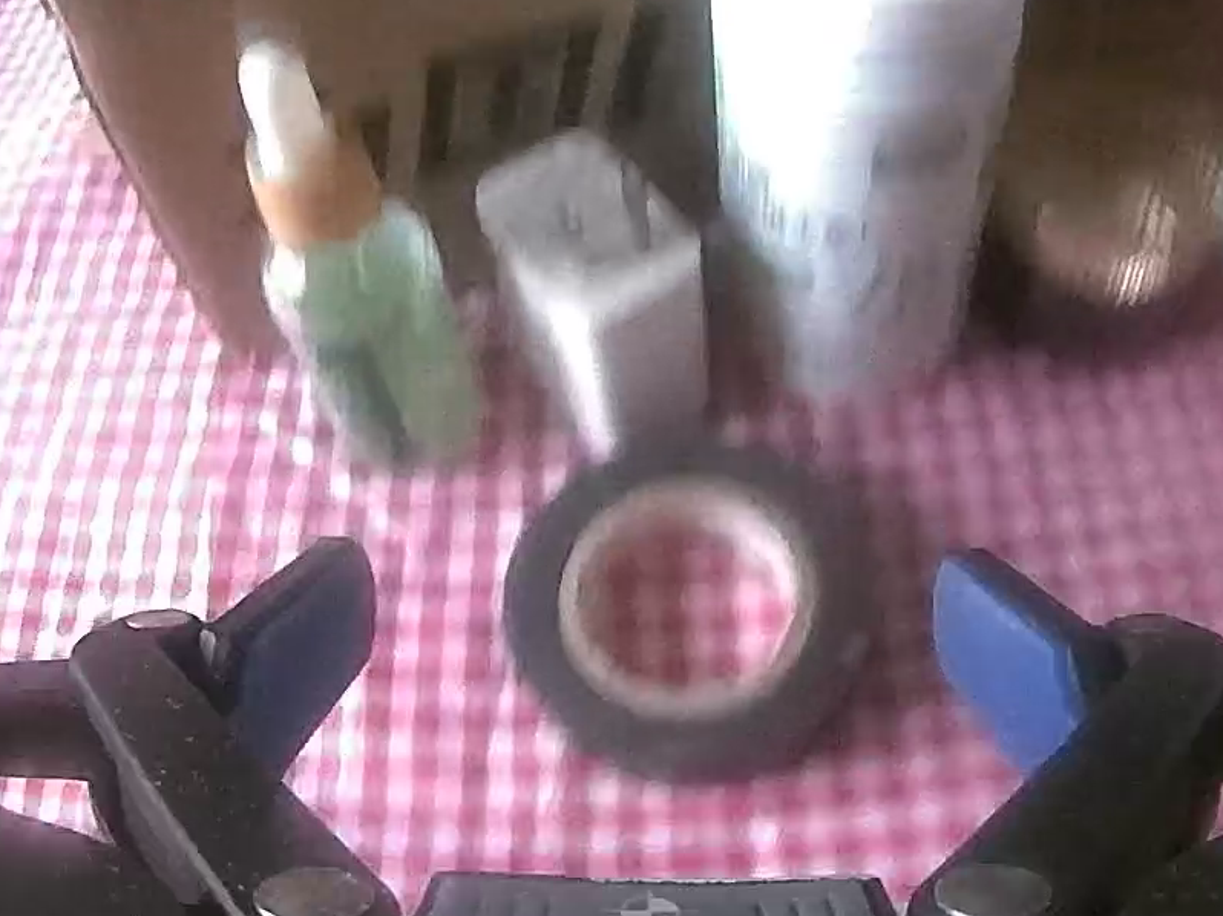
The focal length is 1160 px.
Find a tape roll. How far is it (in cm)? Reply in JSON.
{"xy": [741, 726], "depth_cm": 17.5}
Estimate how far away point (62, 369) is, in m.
0.25
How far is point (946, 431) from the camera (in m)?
0.22
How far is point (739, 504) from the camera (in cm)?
20.0
